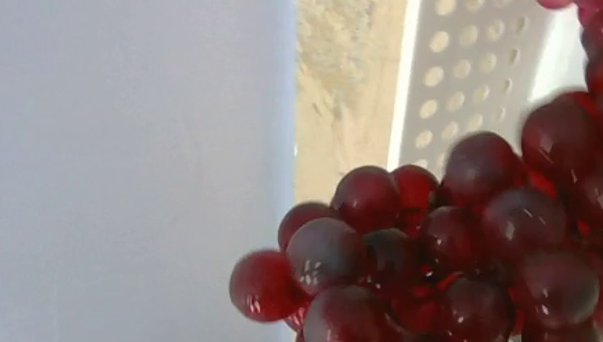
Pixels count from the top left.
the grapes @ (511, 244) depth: 13.2cm
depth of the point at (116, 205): 47.6cm
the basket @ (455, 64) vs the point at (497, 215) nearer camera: the point at (497, 215)
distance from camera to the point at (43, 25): 38.5cm
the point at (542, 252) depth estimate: 12.8cm
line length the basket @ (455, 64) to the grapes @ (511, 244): 13.1cm
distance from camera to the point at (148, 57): 43.0cm
